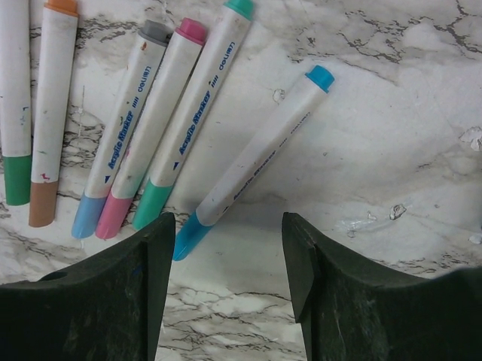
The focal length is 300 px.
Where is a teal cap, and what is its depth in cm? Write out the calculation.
Position in the image: (318, 75)
Opposite edges: (312, 69), (331, 85)
Span in the image = sqrt((331 - 312)^2 + (85 - 69)^2) = 25 px
Real span: about 1.0 cm
Distance from the camera = focal length * real span / span in the image = 300 * 1.0 / 25 = 12.0 cm
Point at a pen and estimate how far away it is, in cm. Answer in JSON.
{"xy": [309, 92], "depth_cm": 12.6}
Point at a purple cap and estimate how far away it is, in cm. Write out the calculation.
Position in the image: (191, 29)
Opposite edges: (181, 24), (205, 36)
Span in the image = sqrt((205 - 181)^2 + (36 - 24)^2) = 27 px
Real span: about 1.1 cm
Distance from the camera = focal length * real span / span in the image = 300 * 1.1 / 27 = 12.2 cm
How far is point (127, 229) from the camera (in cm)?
17.3
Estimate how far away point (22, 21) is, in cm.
13.5
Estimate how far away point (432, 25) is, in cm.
11.7
